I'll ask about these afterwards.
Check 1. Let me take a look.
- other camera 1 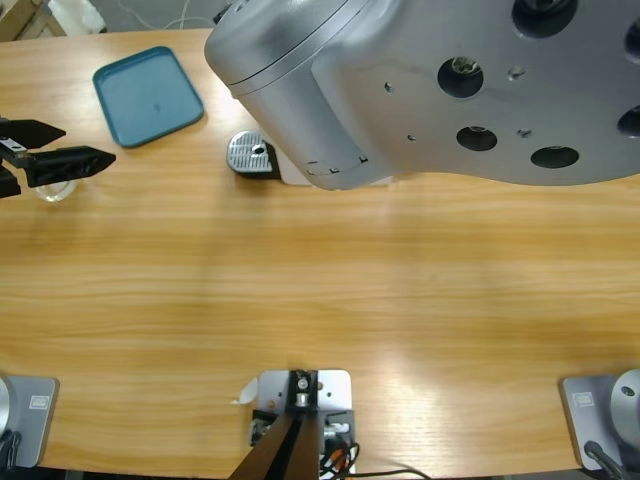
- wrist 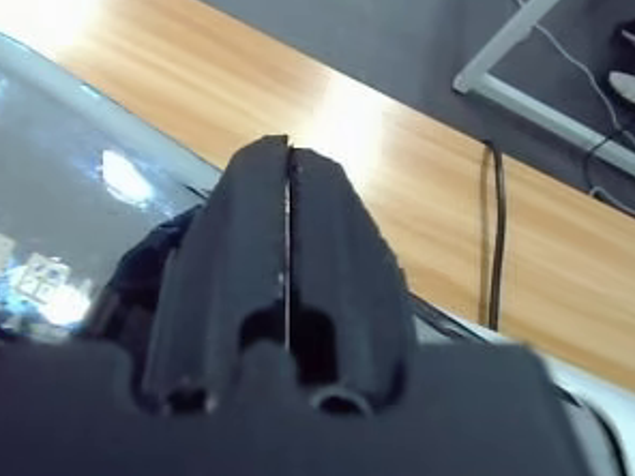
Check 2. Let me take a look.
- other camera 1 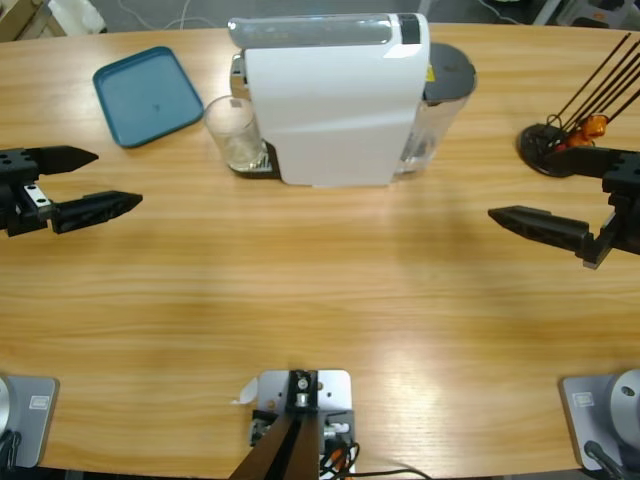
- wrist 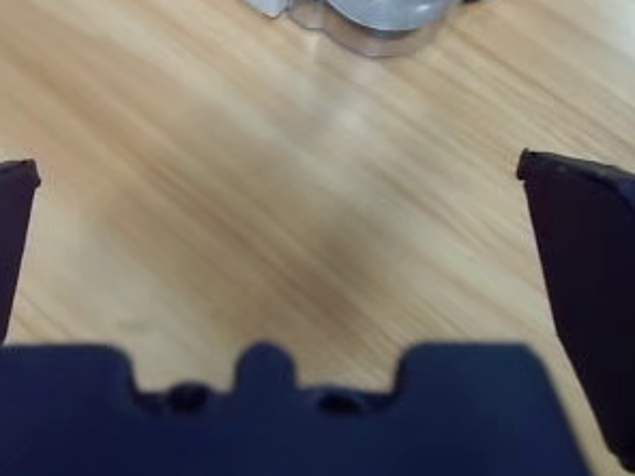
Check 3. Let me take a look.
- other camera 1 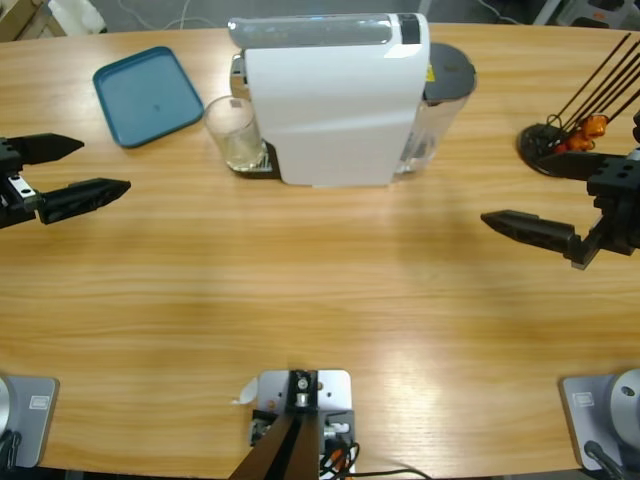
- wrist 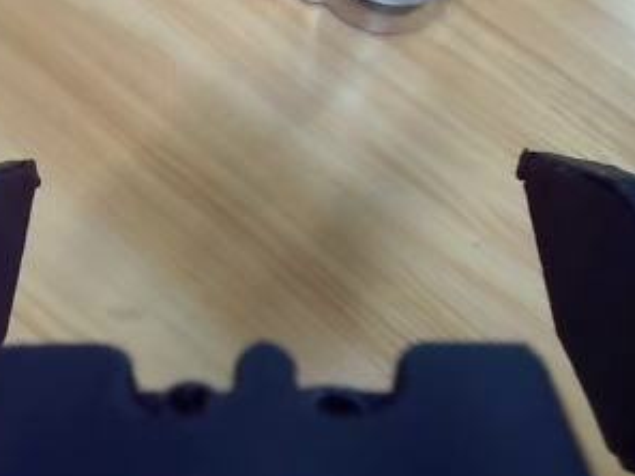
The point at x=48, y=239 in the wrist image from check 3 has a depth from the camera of 0.8 ft.
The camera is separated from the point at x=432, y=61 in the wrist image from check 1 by 6.2 ft.
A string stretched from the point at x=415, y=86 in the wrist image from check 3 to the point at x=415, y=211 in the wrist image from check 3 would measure 0.2 ft.
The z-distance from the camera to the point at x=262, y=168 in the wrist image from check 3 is 0.9 ft.
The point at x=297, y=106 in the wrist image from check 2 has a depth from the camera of 1.0 ft.
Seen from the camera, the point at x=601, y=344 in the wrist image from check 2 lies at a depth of 0.3 ft.
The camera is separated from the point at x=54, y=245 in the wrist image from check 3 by 0.8 ft.
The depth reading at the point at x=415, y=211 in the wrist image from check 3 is 0.9 ft.
